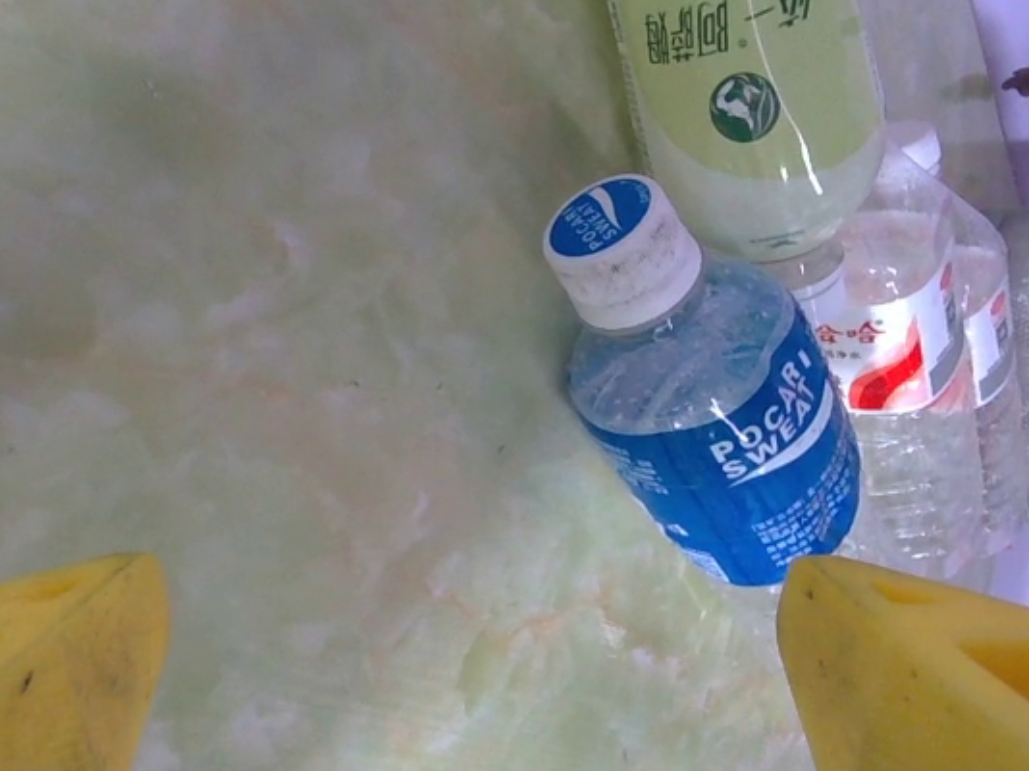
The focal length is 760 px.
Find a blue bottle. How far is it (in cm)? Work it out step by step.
Location: (708, 403)
Edge pixels: (600, 445), (799, 309)
Apparent span = sqrt((799 - 600)**2 + (445 - 309)**2) = 241 px
Actual span ~ 5.7 cm
Depth = focal length * actual span / apparent span = 760 * 5.7 / 241 = 18.0 cm
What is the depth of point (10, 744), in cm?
6.4
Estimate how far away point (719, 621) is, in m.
0.29
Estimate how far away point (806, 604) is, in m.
0.09
